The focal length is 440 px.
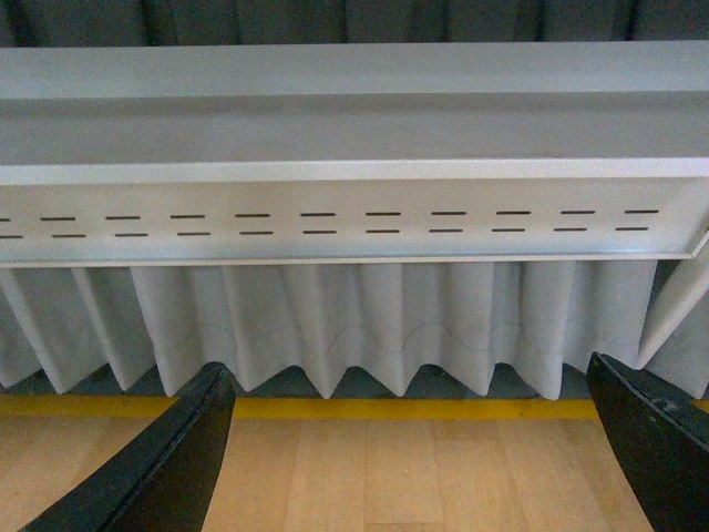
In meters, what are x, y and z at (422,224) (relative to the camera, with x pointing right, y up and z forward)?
(0.094, 0.065, 0.612)

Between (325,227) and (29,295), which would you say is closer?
(325,227)

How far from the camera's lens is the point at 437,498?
664 millimetres

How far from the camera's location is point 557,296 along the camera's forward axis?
2.230 feet

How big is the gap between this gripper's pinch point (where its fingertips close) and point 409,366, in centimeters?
64.2

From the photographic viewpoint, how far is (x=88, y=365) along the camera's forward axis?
29.42 inches

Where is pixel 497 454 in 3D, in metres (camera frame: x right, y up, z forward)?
(0.231, -0.297, 0.710)

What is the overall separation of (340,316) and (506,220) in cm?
32.1

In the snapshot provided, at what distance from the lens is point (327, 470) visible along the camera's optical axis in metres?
0.699

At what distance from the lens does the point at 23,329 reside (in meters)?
0.759

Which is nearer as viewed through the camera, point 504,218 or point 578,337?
point 504,218

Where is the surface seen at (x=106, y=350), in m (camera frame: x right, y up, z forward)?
(-0.409, -0.131, 0.723)

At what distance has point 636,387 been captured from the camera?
0.271ft

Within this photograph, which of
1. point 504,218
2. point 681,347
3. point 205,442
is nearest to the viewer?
point 205,442

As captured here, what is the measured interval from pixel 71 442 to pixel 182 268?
1.076ft

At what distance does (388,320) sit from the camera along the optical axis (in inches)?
29.12

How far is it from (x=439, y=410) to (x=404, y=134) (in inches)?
19.02

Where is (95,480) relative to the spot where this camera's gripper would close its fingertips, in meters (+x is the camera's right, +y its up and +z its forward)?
(-0.048, -0.010, -0.032)

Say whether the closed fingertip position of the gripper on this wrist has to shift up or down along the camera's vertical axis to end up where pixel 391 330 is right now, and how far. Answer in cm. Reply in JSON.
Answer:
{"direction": "down", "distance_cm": 7.7}

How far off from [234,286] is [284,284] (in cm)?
8.6

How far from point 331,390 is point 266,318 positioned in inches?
6.53

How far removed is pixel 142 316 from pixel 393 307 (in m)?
0.459

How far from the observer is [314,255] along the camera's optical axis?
67.5cm

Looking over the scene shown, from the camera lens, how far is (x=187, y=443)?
0.080 metres

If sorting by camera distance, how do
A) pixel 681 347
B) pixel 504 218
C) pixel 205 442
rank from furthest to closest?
pixel 681 347 > pixel 504 218 > pixel 205 442

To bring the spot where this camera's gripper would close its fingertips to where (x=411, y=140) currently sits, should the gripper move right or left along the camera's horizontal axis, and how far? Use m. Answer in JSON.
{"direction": "right", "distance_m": 0.053}

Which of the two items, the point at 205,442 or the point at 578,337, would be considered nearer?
the point at 205,442
